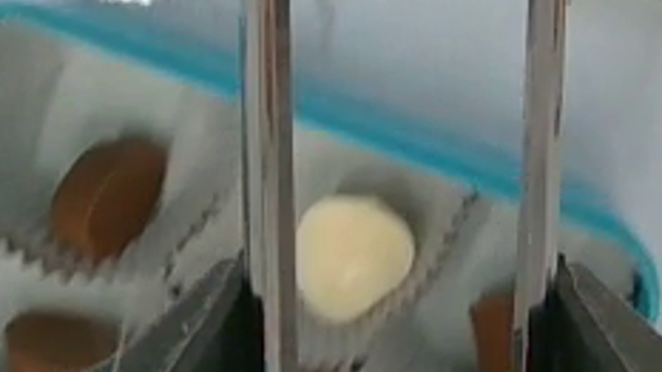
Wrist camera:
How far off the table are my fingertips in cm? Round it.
16
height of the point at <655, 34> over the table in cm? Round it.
0
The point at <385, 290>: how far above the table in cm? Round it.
2
